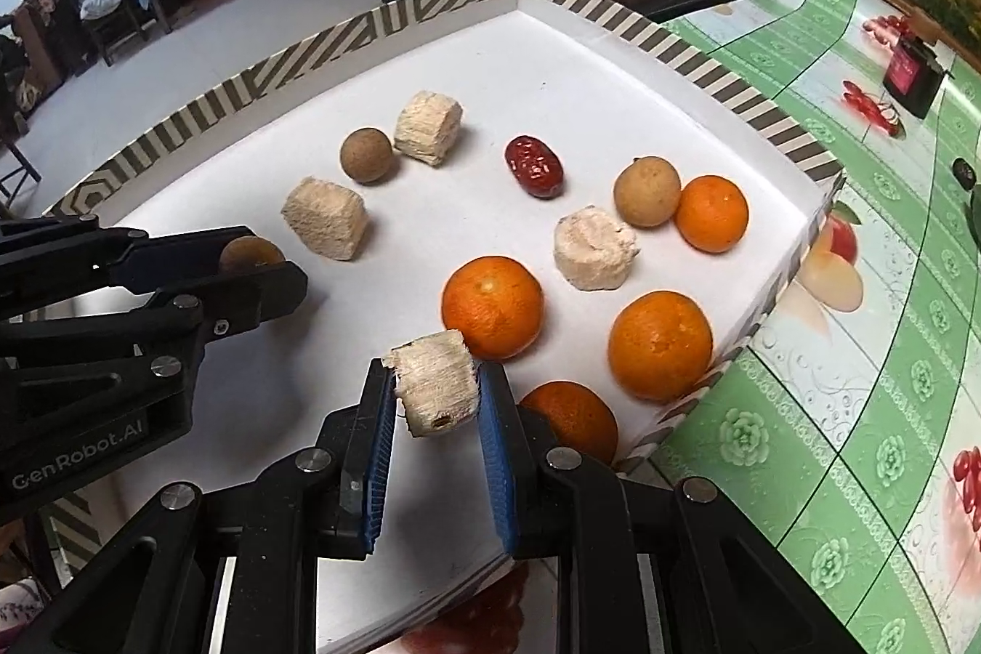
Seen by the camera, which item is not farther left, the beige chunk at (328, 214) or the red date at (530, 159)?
the red date
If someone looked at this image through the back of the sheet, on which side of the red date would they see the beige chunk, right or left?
right
